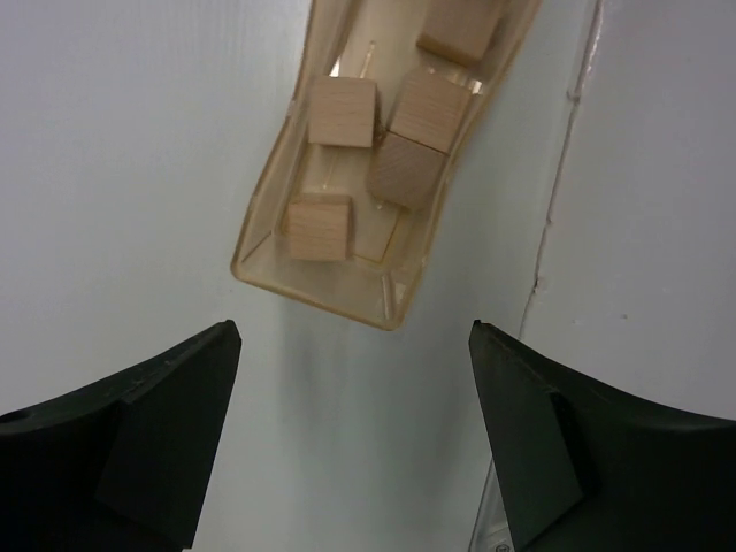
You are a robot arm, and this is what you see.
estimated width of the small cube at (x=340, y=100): 3.0 cm.
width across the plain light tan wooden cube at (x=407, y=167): 3.2 cm.
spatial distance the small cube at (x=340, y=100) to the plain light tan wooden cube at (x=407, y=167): 4.3 cm.
